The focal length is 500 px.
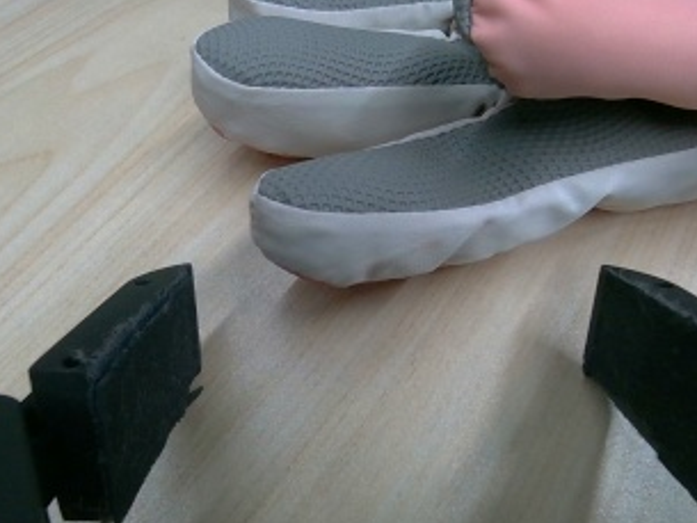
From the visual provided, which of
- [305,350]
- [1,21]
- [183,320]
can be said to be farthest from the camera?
[1,21]

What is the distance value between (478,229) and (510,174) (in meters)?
0.013

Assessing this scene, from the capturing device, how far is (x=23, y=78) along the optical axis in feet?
0.464

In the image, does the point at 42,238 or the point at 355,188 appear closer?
the point at 355,188

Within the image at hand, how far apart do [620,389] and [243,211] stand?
87mm

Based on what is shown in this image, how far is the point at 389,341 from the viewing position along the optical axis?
4.13 inches

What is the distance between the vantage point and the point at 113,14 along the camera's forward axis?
0.508 feet

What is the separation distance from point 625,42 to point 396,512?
93 millimetres

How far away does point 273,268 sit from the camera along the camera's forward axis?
0.113 metres

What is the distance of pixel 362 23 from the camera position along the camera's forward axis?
119 millimetres

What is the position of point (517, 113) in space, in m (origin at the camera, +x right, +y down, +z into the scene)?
(0.036, -0.032, 0.106)

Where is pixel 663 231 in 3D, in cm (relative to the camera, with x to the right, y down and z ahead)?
(7.5, -0.7, 11.8)

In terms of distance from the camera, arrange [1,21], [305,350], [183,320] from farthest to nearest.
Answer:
[1,21] → [305,350] → [183,320]

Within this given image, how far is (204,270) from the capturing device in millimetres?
113

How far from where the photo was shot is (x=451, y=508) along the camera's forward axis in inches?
3.55

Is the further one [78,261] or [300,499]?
[78,261]

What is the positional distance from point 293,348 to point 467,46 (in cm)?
7.6

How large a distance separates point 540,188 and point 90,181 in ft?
0.350

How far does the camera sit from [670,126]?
10.5 centimetres

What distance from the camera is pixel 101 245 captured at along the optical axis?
0.116 m

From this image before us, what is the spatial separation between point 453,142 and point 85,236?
0.287 feet

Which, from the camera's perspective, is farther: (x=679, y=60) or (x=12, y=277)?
(x=12, y=277)

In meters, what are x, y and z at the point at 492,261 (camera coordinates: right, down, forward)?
(0.033, 0.000, 0.114)
